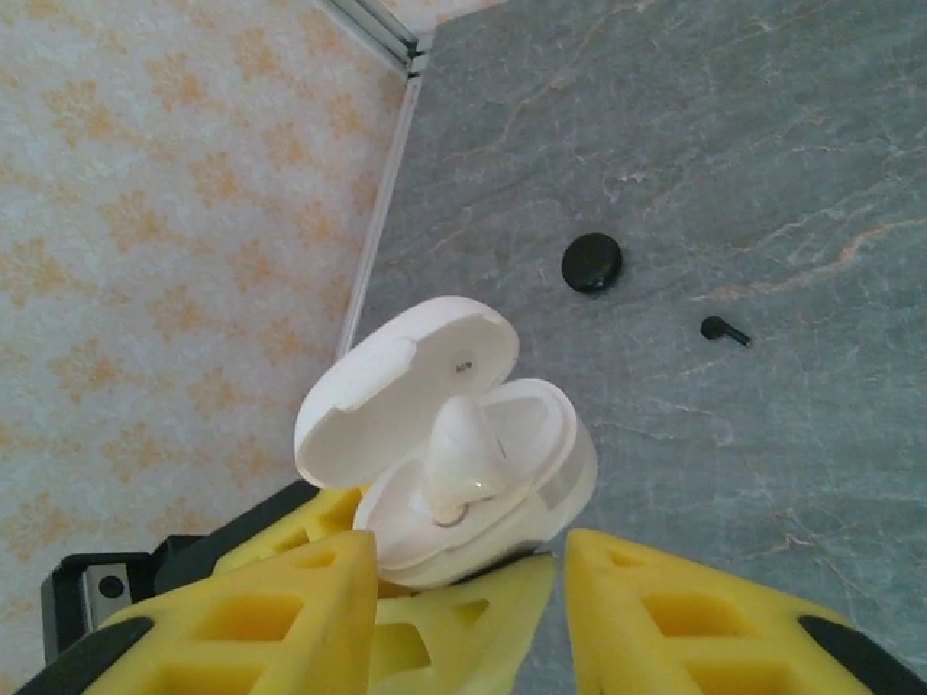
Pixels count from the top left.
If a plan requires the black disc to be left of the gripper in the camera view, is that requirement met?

No

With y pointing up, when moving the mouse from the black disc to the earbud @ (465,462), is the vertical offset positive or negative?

Negative

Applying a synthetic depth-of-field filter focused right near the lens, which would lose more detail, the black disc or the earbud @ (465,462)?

The black disc

